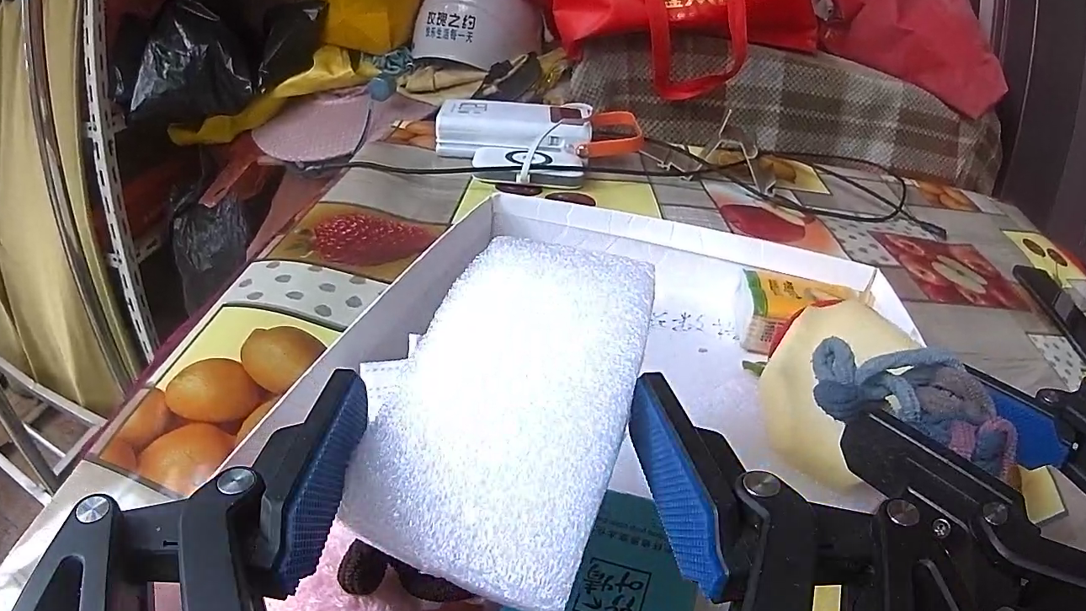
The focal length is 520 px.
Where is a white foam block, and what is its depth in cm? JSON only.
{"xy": [481, 464], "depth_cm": 9.5}
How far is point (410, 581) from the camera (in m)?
0.105
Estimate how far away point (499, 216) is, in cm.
30.2
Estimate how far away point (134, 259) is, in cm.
77.0
